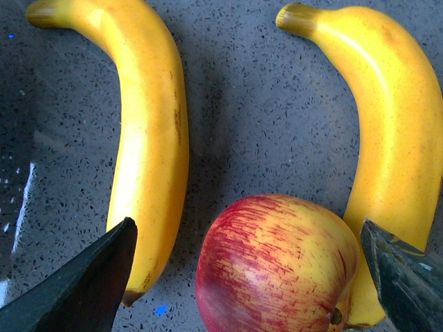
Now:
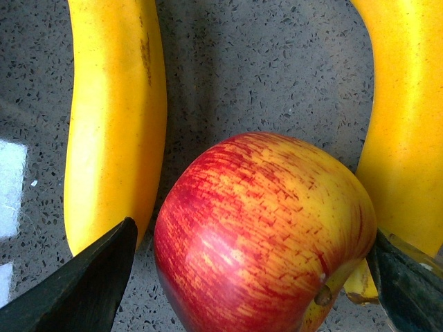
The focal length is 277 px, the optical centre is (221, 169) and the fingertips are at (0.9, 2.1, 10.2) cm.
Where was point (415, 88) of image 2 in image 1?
[389, 152]
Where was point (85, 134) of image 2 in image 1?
[127, 182]
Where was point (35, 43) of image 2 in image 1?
[83, 99]
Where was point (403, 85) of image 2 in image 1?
[380, 148]
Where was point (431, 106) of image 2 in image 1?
[401, 167]
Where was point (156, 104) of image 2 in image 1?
[183, 159]
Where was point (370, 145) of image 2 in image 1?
[355, 195]
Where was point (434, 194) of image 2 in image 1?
[404, 239]
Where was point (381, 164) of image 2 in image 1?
[363, 211]
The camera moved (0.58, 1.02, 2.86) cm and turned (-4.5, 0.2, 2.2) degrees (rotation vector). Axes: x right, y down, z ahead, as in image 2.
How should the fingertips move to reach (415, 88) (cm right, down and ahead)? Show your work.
In image 1: (389, 152)
Lens distortion: small
Without the rotation = (389, 152) rotated by (4.5, -0.2, -2.2) degrees = (388, 124)
Disparity in y = 124 - 88 = 36 px
Pixels from centre = 124 - 169 = -45 px
Depth = (focal length * move down - pixels from centre * move ahead) / disparity = (277 * 1.02 - (-45) * 2.86) / 36 = (282.54 - (-128.7)) / 36 = 411.24 / 36 = 11.4 cm
Right of the camera = (x - centre x) * depth / focal length = (415 - 221) * 11.4 / 277 = 8.0 cm
Down from the camera = (y - centre y) * depth / focal length = (88 - 169) * 11.4 / 277 = -3.3 cm
Offset = (right, down, depth) - fingertips = (8.0, -3.3, 11.4) - (0.9, 2.1, 10.2) = (7.1, -5.4, 1.2) cm
Is that point where the fingertips would close? no
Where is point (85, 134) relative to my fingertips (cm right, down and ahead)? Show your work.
In image 1: (127, 182)
Lens distortion: small
Without the rotation = (127, 182) rotated by (4.5, -0.2, -2.2) degrees = (126, 164)
Disparity in x = 126 - 85 = 41 px
Pixels from centre = 126 - 221 = -95 px
Depth = (focal length * move right - pixels from centre * move ahead) / disparity = (277 * 0.58 - (-95) * 2.86) / 41 = (160.66 - (-271.7)) / 41 = 432.36 / 41 = 10.5 cm
Right of the camera = (x - centre x) * depth / focal length = (85 - 221) * 10.5 / 277 = -5.2 cm
Down from the camera = (y - centre y) * depth / focal length = (134 - 169) * 10.5 / 277 = -1.3 cm
Offset = (right, down, depth) - fingertips = (-5.2, -1.3, 10.5) - (0.9, 2.1, 10.2) = (-6.1, -3.4, 0.3) cm
Is that point where the fingertips would close? no
